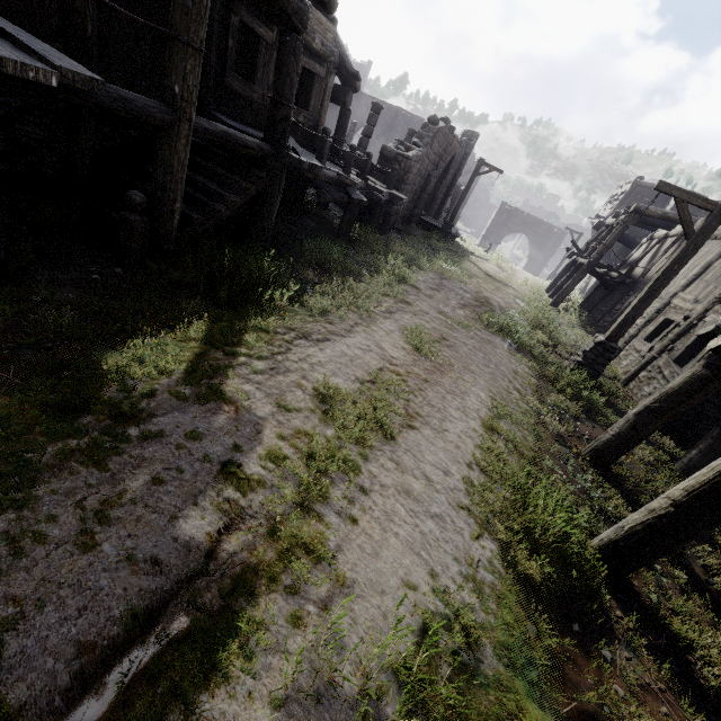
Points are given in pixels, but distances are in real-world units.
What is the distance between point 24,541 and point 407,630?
2.53 m

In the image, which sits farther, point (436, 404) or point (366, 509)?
point (436, 404)

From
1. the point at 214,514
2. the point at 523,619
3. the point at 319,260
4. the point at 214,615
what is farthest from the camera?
the point at 319,260

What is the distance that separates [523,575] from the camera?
140 inches

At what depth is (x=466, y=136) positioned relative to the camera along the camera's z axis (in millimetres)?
26094

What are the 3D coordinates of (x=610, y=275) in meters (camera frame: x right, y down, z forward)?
(11.90, -4.06, 17.19)

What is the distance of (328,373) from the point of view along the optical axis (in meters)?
4.95

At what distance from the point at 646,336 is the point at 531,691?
12821 millimetres

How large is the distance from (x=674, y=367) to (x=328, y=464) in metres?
10.4

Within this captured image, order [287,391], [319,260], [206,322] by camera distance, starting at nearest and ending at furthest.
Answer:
[287,391]
[206,322]
[319,260]

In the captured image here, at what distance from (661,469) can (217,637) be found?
8308 millimetres

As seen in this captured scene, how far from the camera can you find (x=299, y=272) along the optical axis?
809 cm

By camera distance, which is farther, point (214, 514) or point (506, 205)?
point (506, 205)

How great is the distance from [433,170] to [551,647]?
20753mm

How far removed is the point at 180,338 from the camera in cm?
450

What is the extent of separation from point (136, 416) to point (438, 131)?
60.6ft

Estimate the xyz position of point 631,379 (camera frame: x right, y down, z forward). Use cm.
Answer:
(822, 56, 1094)

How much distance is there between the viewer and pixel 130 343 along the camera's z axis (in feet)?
13.1

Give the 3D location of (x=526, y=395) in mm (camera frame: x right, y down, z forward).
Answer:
(3371, 720, 7312)

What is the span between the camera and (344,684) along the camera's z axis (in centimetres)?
223

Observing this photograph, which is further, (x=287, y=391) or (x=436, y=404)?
(x=436, y=404)

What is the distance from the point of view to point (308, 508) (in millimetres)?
3172

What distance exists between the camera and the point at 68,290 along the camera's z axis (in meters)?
4.53
